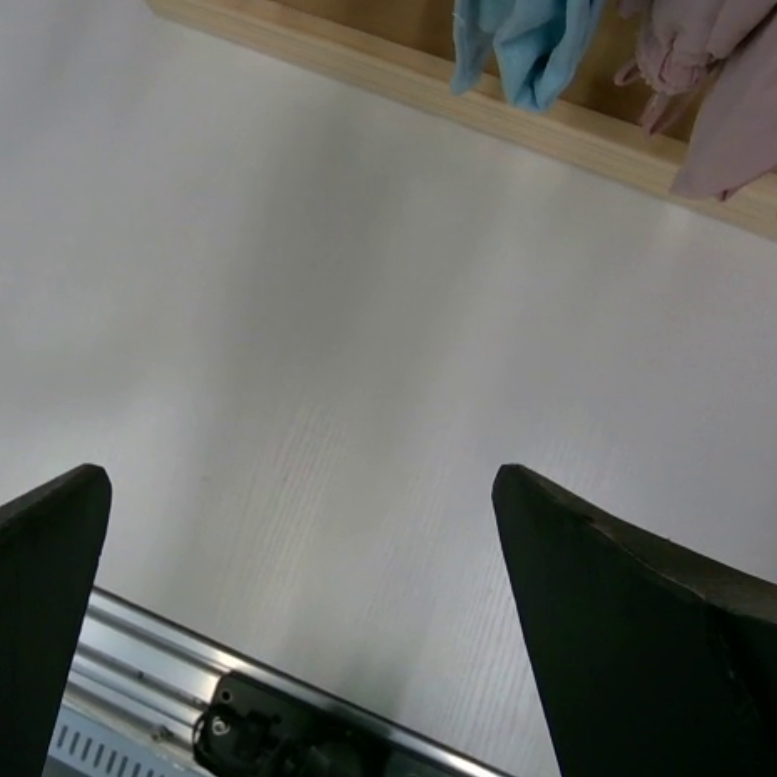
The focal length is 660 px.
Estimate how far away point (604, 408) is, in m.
0.449
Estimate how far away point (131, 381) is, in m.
0.516
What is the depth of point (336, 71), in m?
0.489
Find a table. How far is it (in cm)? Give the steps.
Location: (298, 477)
Edge pixels: (180, 620), (385, 101)
Size in the image = √((385 − 180)² + (620 − 101)²) = 558 px
True size ≈ 42.3 cm
Distance from the camera = focal length × true size ÷ size in the image = 660 × 42.3 ÷ 558 = 50.0 cm
